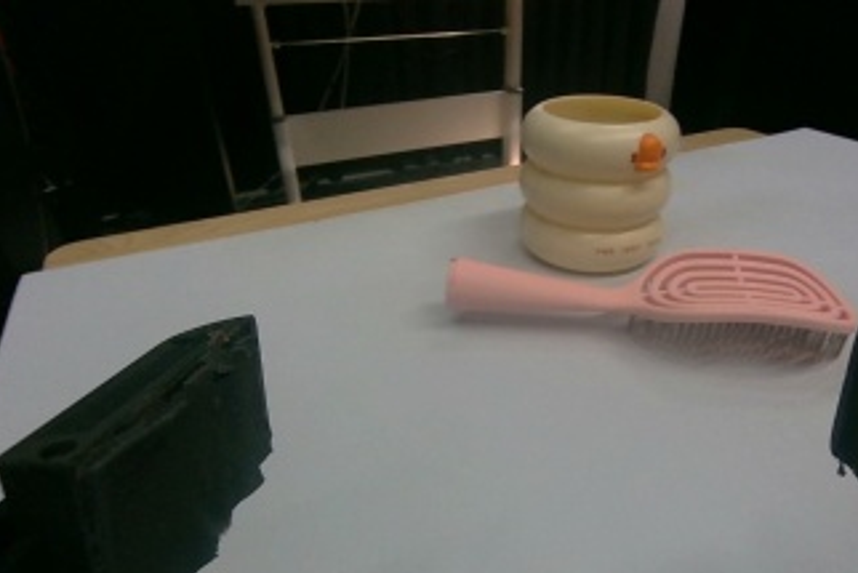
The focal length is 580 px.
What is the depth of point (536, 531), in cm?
22.4
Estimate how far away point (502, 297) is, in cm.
32.4
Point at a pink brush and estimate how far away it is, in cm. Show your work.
Position in the image: (731, 286)
Opposite edges: (450, 273), (853, 314)
Span in pixels = √((853 - 450)² + (314 - 273)²) = 405 px
Actual span ≈ 21.5 cm
Depth = focal length · actual span / span in pixels = 580 · 21.5 / 405 = 30.8 cm
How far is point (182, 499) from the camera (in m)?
0.07
